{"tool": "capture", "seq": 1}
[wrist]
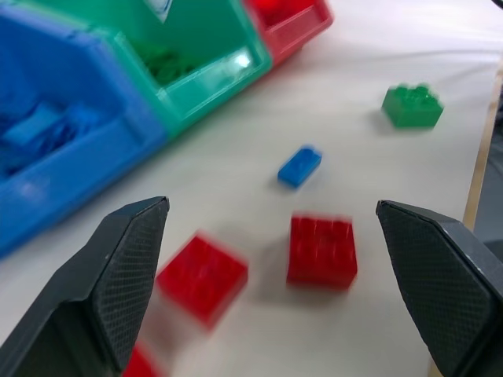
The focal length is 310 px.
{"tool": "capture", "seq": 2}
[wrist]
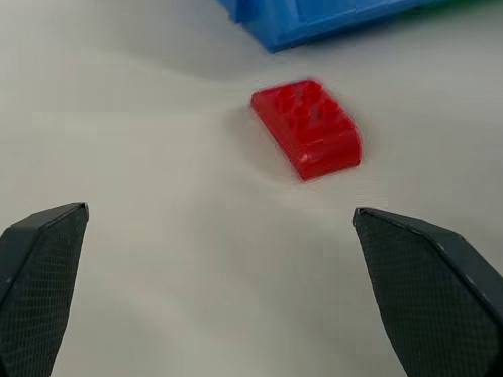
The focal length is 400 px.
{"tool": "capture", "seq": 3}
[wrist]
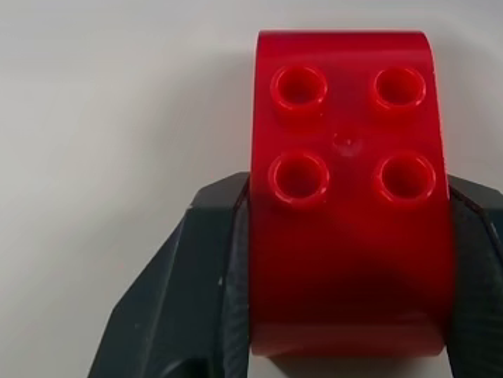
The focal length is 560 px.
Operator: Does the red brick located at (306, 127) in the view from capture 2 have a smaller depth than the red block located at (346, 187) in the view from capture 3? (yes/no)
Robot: No
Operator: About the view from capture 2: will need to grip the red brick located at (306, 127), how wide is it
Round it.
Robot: About 3 centimeters
